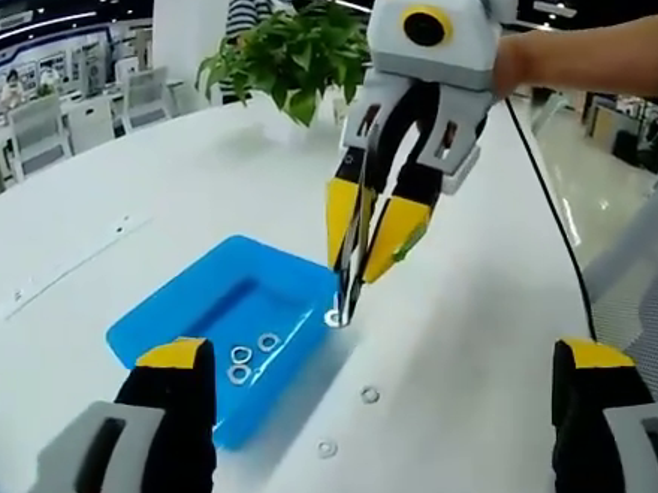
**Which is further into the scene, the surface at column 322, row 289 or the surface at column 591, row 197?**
the surface at column 591, row 197

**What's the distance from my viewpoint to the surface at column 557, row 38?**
16.5 centimetres

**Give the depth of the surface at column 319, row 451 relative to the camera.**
18.3 centimetres

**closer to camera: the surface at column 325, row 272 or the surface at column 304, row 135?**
the surface at column 325, row 272

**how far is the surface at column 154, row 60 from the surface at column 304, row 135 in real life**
319.0 centimetres

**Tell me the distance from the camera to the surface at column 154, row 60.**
266.6 centimetres

